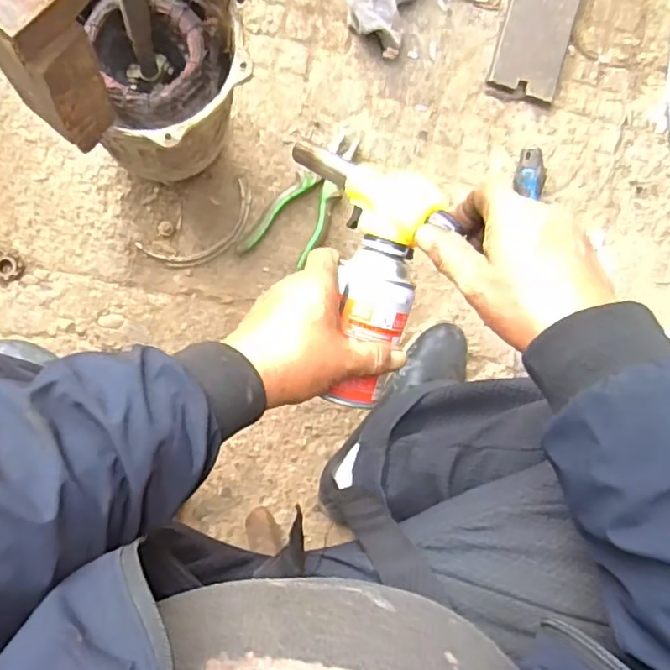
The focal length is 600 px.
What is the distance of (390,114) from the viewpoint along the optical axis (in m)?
0.76

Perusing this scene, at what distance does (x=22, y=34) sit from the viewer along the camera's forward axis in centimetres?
33.2

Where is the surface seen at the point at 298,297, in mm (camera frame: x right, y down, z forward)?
(-25, -26, 409)

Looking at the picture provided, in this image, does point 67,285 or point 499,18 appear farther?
point 499,18

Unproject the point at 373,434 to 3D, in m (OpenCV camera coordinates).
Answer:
(0.038, 0.100, 0.609)

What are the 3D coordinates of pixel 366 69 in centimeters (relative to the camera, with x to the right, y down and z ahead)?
(3.9, -33.3, 75.3)

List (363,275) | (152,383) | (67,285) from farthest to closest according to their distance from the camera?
(67,285) → (363,275) → (152,383)

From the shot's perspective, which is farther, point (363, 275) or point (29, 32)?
point (363, 275)

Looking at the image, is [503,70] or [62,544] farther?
[503,70]

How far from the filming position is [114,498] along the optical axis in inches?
10.96

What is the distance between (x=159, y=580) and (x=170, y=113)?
383 mm

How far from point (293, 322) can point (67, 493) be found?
0.18 m

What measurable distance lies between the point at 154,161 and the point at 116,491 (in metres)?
0.38

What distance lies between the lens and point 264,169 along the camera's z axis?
2.398ft

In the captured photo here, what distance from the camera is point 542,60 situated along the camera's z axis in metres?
0.77

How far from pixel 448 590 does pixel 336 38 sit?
2.109 feet

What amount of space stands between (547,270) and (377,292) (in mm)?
129

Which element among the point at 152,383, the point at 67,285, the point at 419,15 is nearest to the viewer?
the point at 152,383

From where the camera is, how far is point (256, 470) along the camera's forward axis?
71.2 cm

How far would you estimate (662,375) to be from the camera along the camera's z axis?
30.0 cm

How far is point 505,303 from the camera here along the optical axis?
14.33 inches

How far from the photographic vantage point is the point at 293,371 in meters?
0.37

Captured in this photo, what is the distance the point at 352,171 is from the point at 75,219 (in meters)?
0.38
